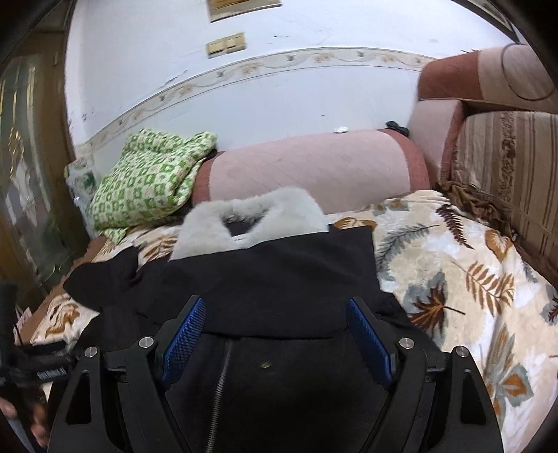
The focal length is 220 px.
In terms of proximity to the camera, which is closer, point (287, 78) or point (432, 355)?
point (432, 355)

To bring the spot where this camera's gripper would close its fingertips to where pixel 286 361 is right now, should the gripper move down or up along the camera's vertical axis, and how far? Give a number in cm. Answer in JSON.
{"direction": "down", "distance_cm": 9.3}

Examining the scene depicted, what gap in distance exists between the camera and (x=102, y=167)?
837 mm

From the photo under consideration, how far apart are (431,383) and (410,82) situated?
1.053 meters

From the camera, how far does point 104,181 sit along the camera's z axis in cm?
65.9

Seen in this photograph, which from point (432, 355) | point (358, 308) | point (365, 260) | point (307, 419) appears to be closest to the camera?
point (432, 355)

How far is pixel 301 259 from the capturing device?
0.286 meters

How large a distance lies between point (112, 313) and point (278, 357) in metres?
0.295

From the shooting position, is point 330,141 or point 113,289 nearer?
point 113,289

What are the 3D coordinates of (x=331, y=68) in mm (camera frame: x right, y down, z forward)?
(223, -682, 627)

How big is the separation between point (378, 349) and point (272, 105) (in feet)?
2.873

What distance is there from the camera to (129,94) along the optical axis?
0.692 metres

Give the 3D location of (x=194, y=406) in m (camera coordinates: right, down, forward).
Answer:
(-0.086, 0.174, 0.163)

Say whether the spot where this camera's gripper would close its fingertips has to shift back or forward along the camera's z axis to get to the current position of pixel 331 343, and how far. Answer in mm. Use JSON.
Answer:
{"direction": "forward", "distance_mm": 83}

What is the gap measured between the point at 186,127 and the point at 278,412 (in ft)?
3.233

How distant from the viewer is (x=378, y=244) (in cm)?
39.3

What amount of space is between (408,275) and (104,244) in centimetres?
94.6

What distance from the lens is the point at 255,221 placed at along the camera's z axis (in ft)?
1.616

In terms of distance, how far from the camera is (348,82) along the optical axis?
0.649 m

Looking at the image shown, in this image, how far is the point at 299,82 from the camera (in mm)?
672

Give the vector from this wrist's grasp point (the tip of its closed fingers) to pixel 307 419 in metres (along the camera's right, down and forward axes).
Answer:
(0.026, 0.118, 0.007)

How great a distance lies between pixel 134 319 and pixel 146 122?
3.029 ft

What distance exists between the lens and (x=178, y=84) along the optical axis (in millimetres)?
685

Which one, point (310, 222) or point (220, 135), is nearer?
point (310, 222)

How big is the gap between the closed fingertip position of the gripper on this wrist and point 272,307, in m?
0.134

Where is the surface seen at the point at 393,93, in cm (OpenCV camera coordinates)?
(49.0, -61.1, 63.9)

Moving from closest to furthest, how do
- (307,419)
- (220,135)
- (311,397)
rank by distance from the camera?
(307,419), (311,397), (220,135)
